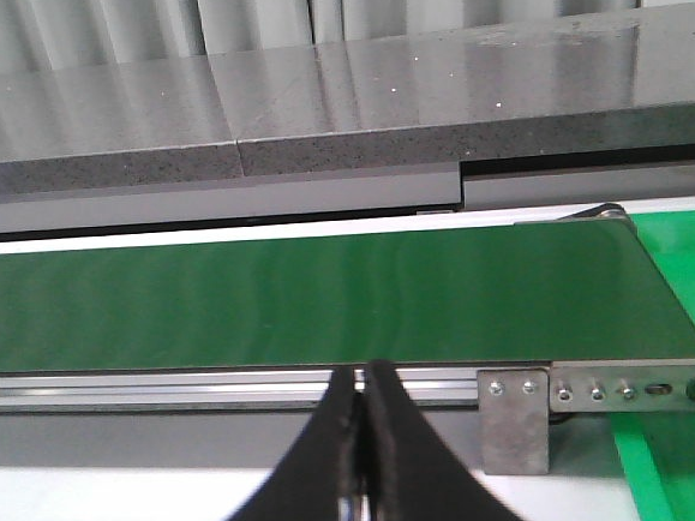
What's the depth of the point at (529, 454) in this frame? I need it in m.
I'd say 0.310 metres.
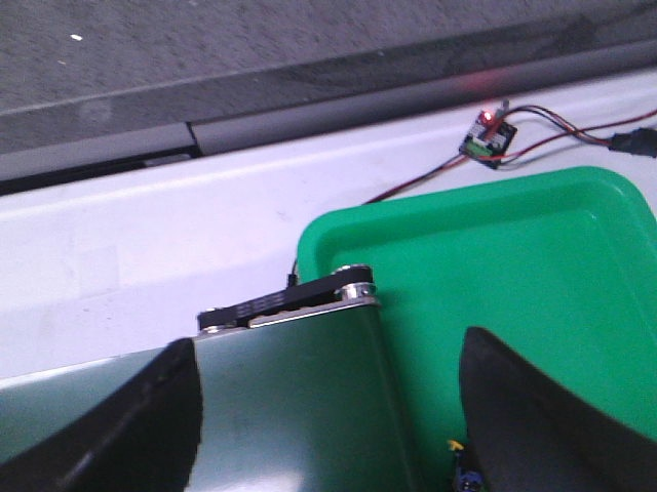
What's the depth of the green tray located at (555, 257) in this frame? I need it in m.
I'd say 0.381 metres.
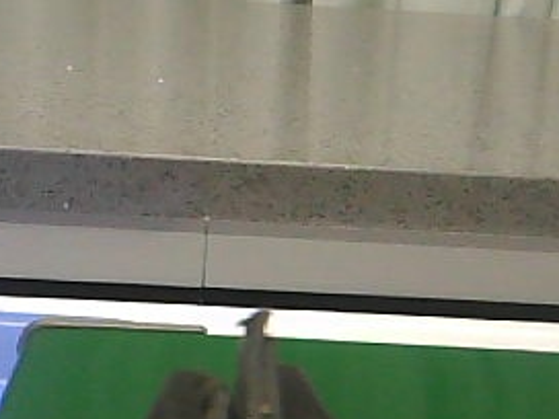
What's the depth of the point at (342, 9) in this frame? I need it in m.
I'd say 1.167 metres.
